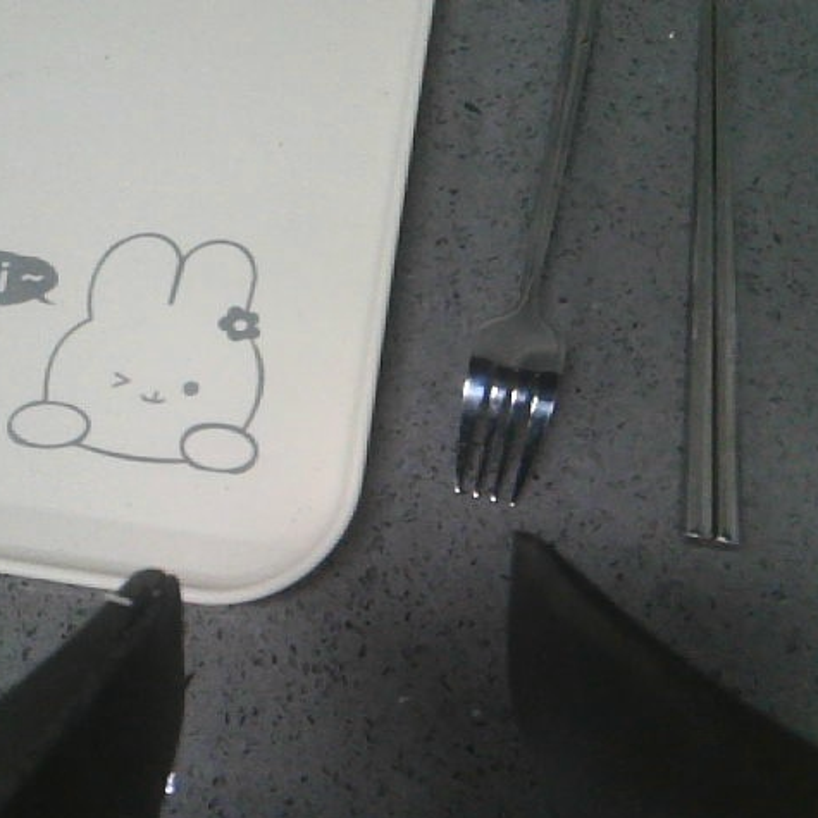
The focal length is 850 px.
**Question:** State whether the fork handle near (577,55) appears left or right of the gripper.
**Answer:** Right

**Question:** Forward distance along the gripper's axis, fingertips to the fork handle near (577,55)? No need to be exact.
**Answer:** 8 in

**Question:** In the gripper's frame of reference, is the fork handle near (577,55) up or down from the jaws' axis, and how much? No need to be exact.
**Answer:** Up by 3 in

